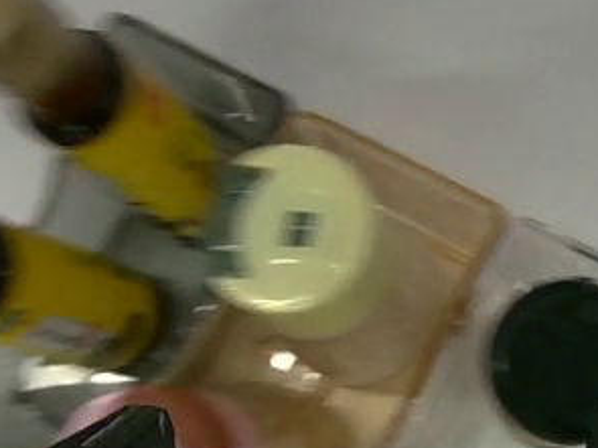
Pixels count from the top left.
Prompt: dist the spot at column 420, row 331 to the spot at column 163, row 76?
A. 56.2 cm B. 12.8 cm C. 26.8 cm
Response: B.

Prompt: How far does the spot at column 173, row 292 lie from the point of view of this shot?
A. 33.1 cm B. 15.2 cm
Response: A.

Prompt: Depth to the spot at column 199, row 301, please.
A. 52.7 cm B. 84.8 cm C. 20.3 cm D. 32.7 cm
Response: D.

Prompt: Quick one: depth of the spot at column 420, row 331?
A. 148.9 cm B. 83.0 cm C. 25.8 cm D. 46.3 cm
Response: C.

